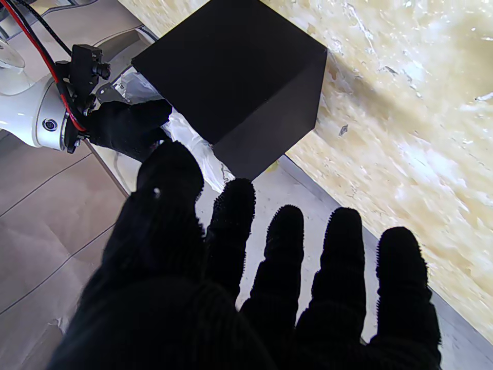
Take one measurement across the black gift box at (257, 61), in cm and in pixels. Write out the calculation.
True size ≈ 14.4 cm
Opposite edges: (190, 124), (295, 27)
Apparent size = √((295 − 190)² + (124 − 27)²) = 143 px
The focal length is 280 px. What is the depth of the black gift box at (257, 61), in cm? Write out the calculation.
Distance = focal length × true size / apparent size = 280 × 14.4 / 143 = 28.2 cm
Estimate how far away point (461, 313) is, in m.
0.44
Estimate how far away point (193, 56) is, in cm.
28.7
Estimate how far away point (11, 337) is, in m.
0.52
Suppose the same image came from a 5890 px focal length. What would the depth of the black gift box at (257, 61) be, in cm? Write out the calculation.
Distance = focal length × true size / apparent size = 5890 × 14.4 / 143 = 593.1 cm
